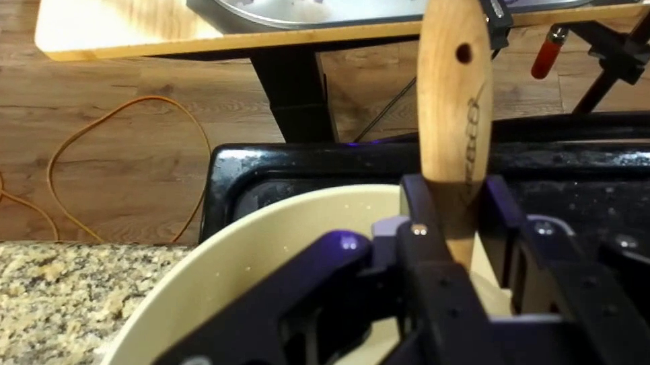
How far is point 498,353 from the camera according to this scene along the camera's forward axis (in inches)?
2.96

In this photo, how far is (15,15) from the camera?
1631 mm

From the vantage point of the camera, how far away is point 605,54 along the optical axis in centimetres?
48.0

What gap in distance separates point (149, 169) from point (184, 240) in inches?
9.18

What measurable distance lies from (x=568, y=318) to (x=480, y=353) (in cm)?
2.5

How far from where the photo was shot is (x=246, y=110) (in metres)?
1.433

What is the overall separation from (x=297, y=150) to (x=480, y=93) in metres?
0.227

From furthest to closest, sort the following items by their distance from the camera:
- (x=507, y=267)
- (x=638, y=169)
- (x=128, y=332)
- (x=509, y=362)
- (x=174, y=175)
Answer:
(x=174, y=175)
(x=638, y=169)
(x=128, y=332)
(x=507, y=267)
(x=509, y=362)

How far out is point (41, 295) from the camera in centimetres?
41.1

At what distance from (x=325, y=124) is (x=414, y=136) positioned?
1.038ft

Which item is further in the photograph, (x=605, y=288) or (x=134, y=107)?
(x=134, y=107)

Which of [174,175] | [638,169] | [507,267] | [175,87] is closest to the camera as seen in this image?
[507,267]

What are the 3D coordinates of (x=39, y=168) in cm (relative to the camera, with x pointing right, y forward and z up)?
(-78.6, 144.1, 4.1)

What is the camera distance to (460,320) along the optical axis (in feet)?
0.283

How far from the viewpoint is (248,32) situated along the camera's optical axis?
1.426ft

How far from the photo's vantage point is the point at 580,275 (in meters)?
0.097

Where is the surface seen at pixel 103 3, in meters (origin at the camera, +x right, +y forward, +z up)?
(-0.198, 0.459, 0.162)

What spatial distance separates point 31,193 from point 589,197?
1.461m

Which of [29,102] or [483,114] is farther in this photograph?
[29,102]

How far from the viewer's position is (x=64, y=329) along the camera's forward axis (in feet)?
1.316

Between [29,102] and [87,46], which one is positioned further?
[29,102]

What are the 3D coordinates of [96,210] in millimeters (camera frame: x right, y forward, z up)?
(-606, 1381, -74)

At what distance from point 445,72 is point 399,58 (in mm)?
1345
